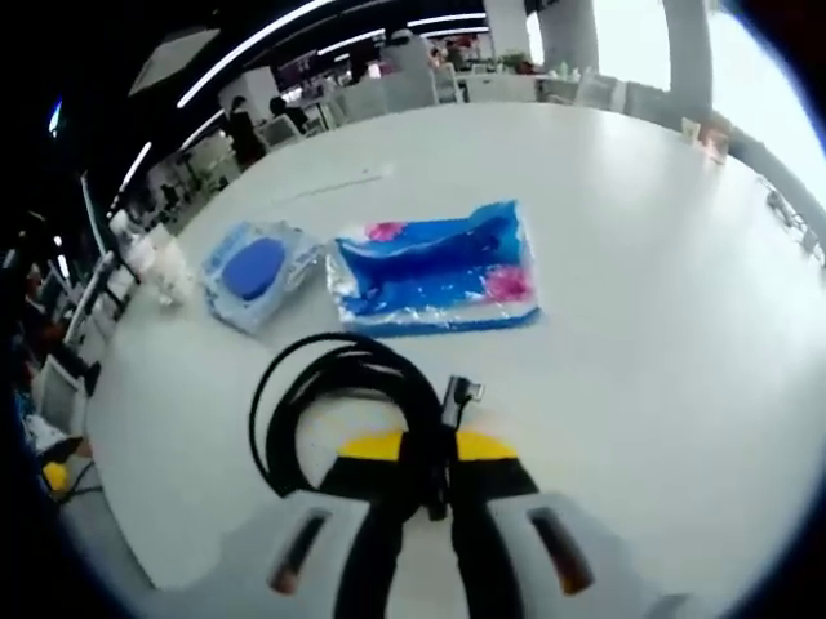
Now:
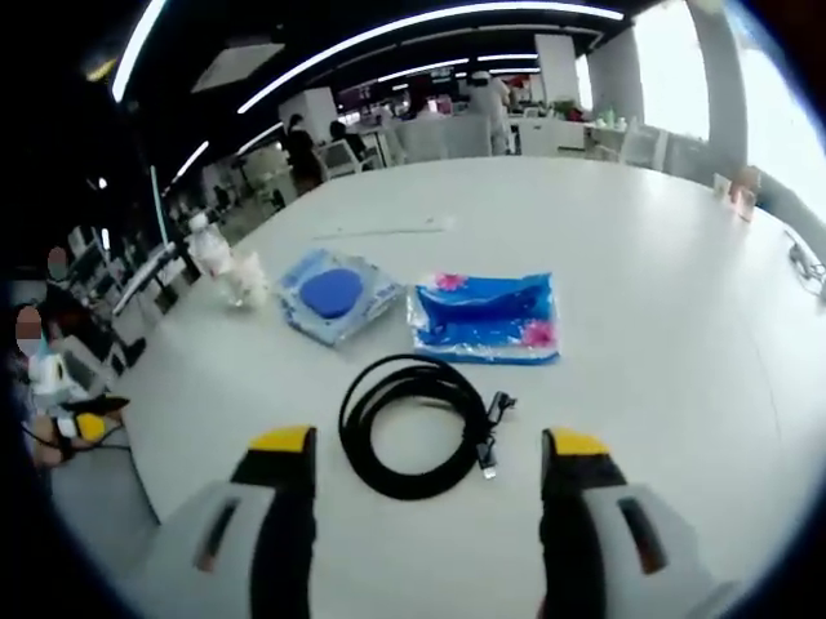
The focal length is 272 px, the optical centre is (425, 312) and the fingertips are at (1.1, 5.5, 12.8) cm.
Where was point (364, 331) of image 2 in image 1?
[285, 309]
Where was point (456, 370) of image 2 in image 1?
[391, 349]
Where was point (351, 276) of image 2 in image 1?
[273, 245]
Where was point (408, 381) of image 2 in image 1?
[330, 369]
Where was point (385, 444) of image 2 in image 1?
[312, 457]
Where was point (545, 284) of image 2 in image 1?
[510, 215]
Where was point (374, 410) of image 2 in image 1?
[297, 412]
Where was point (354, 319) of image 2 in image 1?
[273, 295]
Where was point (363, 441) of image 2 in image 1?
[285, 458]
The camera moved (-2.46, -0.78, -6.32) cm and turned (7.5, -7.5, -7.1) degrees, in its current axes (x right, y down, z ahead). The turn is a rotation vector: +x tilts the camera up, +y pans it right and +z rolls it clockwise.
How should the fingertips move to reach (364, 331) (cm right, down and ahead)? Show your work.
In image 1: (285, 309)
Lens distortion: too large to triangulate
Estimated depth ≈ 28.3 cm
Right of the camera ≈ -6.5 cm
Down from the camera ≈ 2.0 cm
Offset = (right, down, depth) - fingertips = (-6.5, 2.0, 28.3) - (1.1, 5.5, 12.8) = (-7.6, -3.5, 15.5) cm
Is that point where the fingertips would close? no
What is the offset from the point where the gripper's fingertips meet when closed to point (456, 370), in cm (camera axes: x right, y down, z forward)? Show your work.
In image 1: (391, 349)
Lens distortion: small
Corrected for the turn = (391, 349) rotated by (-7.5, 7.5, 7.1) degrees = (420, 383)
Parallax in x = 420 - 456 = -36 px
Pixels from centre = 420 - 425 = -5 px
Depth = (focal length × move right - pixels from centre × move ahead) / parallax = (272 × (-2.46) - (-5) × (-6.32)) / (-36) = (-669.12 - 31.6) / (-36) = -700.72 / (-36) = 19.5 cm
Right of the camera = (x - centre x) × depth / focal length = (456 - 425) × 19.5 / 272 = 2.2 cm
Down from the camera = (y - centre y) × depth / focal length = (370 - 312) × 19.5 / 272 = 4.2 cm
Offset = (right, down, depth) - fingertips = (2.2, 4.2, 19.5) - (1.1, 5.5, 12.8) = (1.1, -1.3, 6.7) cm
Is that point where the fingertips would close? no
